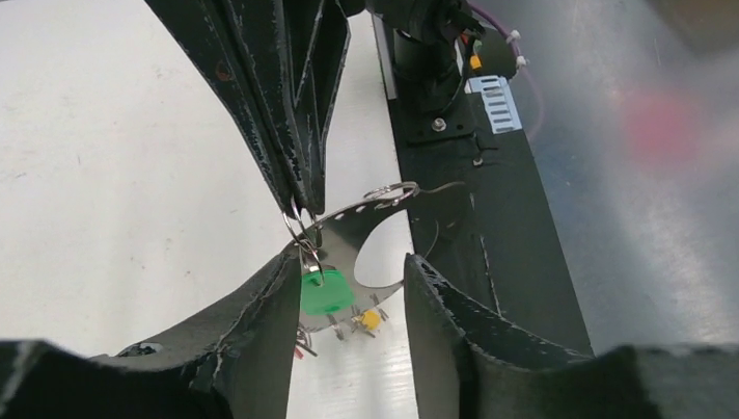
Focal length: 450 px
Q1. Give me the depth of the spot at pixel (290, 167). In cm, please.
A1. It's roughly 15.1 centimeters from the lens.

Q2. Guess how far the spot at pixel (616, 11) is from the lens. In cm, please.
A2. Roughly 51.7 centimeters.

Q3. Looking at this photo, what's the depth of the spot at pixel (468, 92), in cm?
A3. 48.7 centimeters or so.

